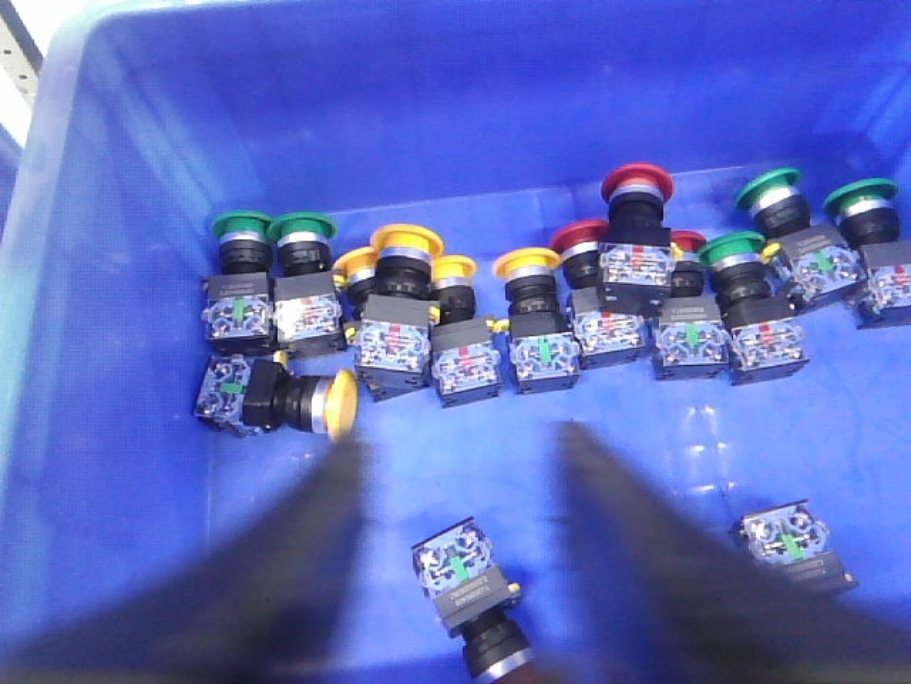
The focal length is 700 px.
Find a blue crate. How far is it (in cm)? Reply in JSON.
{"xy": [473, 120], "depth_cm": 37.0}
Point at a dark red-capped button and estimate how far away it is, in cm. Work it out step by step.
Pixel: (592, 228)
Opposite edges: (551, 242), (609, 225)
Size in the image = √((609 − 551)² + (242 − 225)²) = 60 px
Real size ≈ 3.2 cm
Depth = focal length × real size ÷ size in the image = 700 × 3.2 ÷ 60 = 37.3 cm
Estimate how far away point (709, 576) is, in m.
0.07
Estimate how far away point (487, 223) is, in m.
0.42
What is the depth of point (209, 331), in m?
0.37
